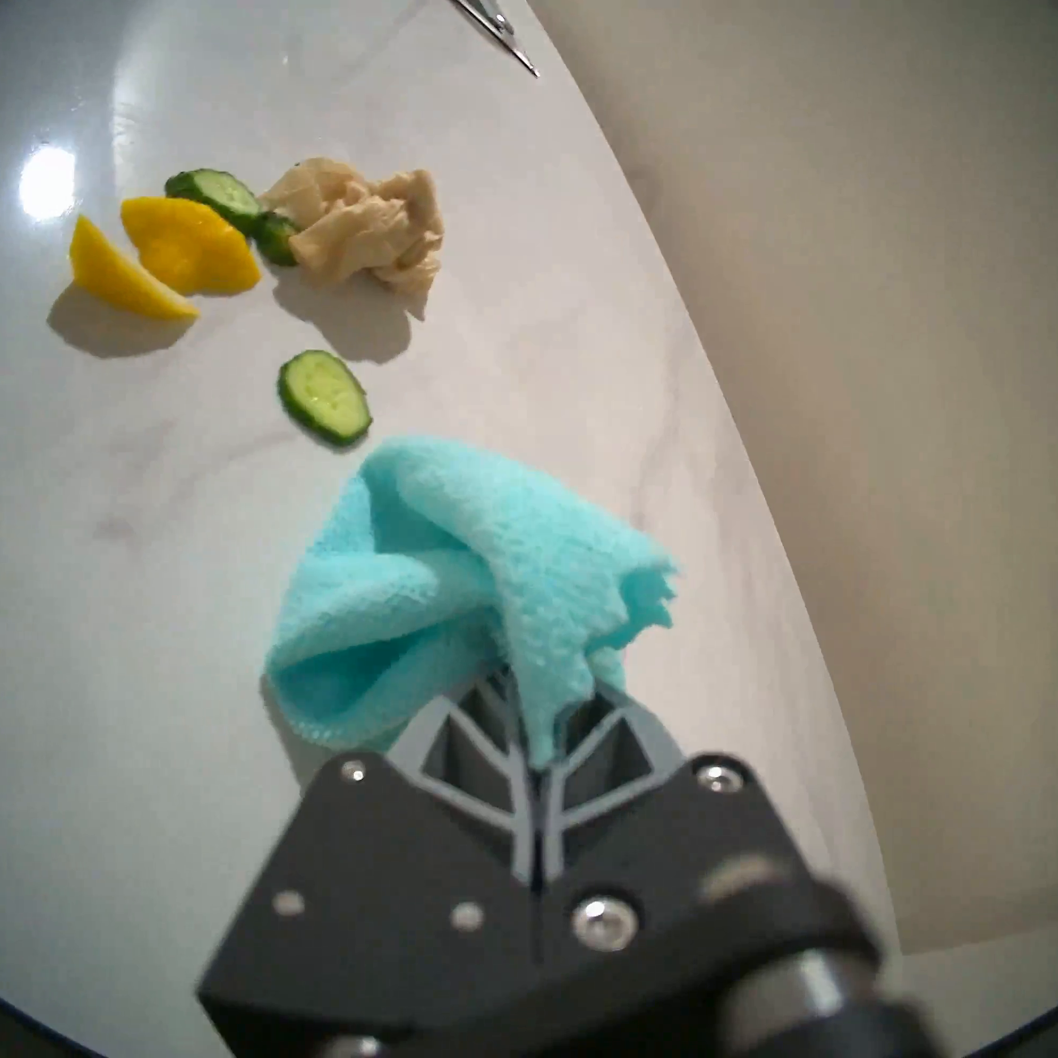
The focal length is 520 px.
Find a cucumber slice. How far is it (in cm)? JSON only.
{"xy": [325, 399], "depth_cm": 15.3}
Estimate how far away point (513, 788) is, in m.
0.071
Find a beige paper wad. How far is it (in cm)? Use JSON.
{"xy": [373, 229], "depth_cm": 16.1}
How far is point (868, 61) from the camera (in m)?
0.690
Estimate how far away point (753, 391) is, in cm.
90.0
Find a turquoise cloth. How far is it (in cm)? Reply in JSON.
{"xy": [461, 574], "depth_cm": 10.6}
